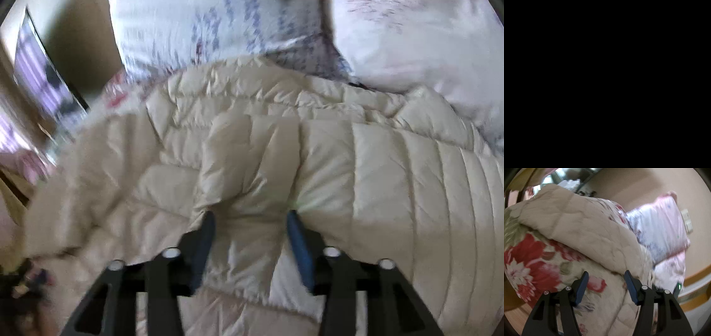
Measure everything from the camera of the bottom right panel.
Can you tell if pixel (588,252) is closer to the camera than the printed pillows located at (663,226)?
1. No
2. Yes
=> 2.
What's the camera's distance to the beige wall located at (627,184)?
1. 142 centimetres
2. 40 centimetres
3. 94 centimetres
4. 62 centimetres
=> 2.
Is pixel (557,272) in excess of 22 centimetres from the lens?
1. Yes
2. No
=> 2.
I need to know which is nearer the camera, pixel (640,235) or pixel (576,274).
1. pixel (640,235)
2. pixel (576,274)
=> 2.
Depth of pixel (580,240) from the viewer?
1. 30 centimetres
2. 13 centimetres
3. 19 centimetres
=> 2.
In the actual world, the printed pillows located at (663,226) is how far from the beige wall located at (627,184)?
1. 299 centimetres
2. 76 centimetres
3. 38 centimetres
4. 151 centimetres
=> 3.
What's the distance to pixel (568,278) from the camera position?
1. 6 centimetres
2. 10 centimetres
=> 2.
